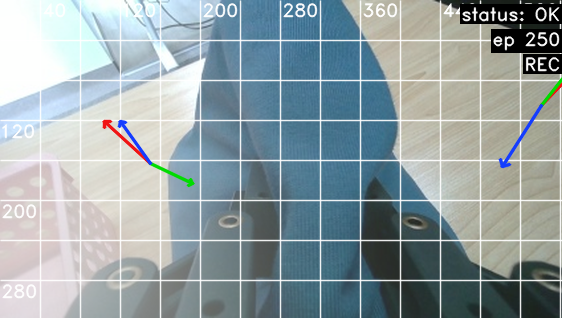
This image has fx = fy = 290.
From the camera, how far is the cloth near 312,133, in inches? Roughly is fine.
3 in.

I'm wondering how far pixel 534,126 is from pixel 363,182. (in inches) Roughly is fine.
About 12 in.

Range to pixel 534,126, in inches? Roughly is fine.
Approximately 11 in.

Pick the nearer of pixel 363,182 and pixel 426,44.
Pixel 363,182 is in front.

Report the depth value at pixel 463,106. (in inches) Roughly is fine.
Pixel 463,106 sits about 12 in away.

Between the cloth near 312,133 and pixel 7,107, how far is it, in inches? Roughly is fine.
roughly 74 in

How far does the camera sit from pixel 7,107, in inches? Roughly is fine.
Roughly 54 in from the viewpoint.

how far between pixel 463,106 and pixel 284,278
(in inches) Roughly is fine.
~12 in

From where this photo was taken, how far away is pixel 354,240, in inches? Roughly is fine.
Around 3 in.

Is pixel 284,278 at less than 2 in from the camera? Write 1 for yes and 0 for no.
0

